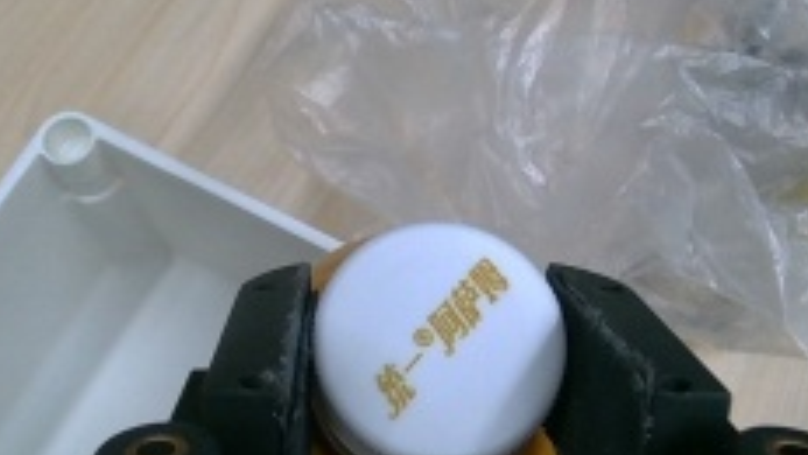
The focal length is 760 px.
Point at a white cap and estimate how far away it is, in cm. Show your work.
Position in the image: (438, 327)
Endpoints: (316, 357), (561, 357)
Size in the image = 561 - 316 = 245 px
Physical size ≈ 3.0 cm
Depth = focal length · physical size / size in the image = 760 · 3.0 / 245 = 9.3 cm
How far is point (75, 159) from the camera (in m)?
0.242
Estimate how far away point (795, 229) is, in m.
0.207
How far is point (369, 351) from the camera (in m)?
0.091
